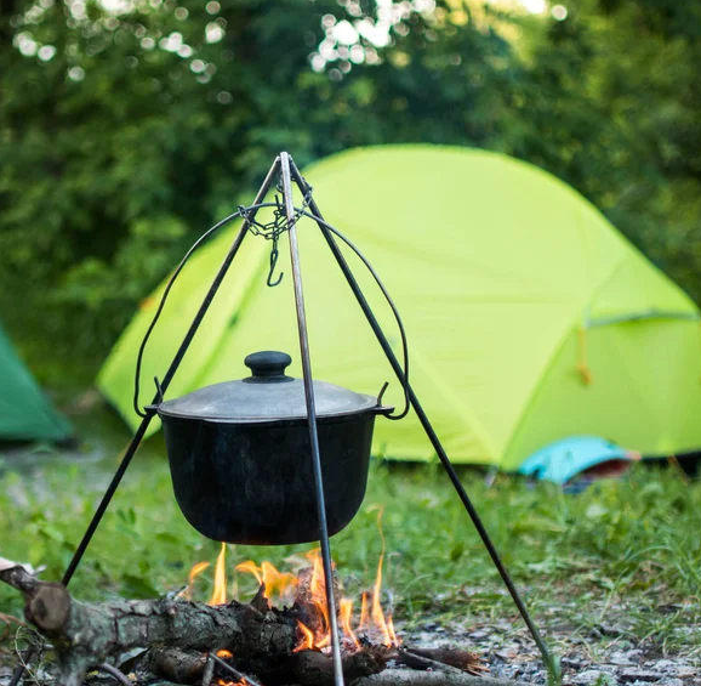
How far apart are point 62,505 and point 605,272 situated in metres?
3.15

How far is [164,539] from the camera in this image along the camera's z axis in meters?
3.41

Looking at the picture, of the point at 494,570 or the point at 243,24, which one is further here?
the point at 243,24

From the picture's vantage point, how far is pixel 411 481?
15.6 ft

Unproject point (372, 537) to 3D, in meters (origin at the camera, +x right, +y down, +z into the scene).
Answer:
(0.09, 0.74, 3.48)

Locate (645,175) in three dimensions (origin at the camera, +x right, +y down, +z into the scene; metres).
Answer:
(2.63, -1.49, 8.07)

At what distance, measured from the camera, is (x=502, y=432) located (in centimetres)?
463

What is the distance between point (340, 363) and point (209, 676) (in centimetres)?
288

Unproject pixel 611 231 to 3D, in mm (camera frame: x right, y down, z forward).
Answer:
(1536, -656, 5328)

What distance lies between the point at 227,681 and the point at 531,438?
9.34 ft

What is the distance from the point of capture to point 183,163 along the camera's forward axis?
7.55 m

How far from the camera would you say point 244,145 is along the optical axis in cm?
761

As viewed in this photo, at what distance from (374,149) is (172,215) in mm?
2524

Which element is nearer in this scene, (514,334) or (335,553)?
(335,553)

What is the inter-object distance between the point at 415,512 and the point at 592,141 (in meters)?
5.07

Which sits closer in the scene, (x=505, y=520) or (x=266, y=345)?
(x=505, y=520)

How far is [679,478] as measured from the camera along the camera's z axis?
4.41m

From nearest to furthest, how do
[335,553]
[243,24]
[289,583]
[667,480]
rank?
[289,583], [335,553], [667,480], [243,24]

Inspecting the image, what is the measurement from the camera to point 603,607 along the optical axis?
2.82 m

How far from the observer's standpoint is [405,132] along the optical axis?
23.6 ft

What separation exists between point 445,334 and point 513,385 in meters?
0.46

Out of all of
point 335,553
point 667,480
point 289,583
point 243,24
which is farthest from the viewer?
point 243,24

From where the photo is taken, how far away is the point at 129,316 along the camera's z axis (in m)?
7.47
